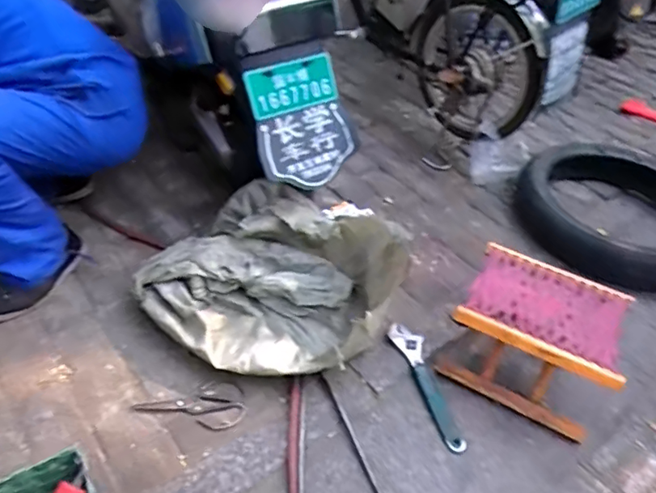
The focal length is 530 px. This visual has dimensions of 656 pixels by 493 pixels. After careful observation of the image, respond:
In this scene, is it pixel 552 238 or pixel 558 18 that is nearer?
pixel 558 18

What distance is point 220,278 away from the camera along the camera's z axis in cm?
109.9

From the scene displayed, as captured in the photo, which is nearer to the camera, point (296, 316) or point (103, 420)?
point (103, 420)

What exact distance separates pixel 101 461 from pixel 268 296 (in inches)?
16.65

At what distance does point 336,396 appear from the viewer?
1018 mm

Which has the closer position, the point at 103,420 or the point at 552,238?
the point at 103,420

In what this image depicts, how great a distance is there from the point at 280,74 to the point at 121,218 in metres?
0.550

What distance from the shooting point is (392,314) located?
124.8 cm

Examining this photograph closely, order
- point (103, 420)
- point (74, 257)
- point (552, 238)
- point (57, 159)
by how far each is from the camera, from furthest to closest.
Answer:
point (552, 238)
point (74, 257)
point (57, 159)
point (103, 420)

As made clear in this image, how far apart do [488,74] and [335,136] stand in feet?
2.357

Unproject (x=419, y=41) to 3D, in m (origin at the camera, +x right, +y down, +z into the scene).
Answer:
(0.299, -0.670, 1.713)

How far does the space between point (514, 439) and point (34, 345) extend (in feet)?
3.175

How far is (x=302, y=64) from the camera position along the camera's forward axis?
1.088m

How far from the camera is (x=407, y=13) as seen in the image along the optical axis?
1.675m

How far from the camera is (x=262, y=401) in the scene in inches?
39.47

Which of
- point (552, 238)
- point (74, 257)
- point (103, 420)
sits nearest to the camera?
point (103, 420)

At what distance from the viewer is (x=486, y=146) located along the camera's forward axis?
5.295 ft

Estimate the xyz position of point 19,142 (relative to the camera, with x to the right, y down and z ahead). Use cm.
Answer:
(-55.7, -18.7, 94.6)

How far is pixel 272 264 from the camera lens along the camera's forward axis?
1171 millimetres

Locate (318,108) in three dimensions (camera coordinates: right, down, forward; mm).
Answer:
(-21, -292, 1115)

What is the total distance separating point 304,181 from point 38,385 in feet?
2.159

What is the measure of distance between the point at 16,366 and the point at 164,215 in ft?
1.605

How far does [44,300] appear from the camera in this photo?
1108mm
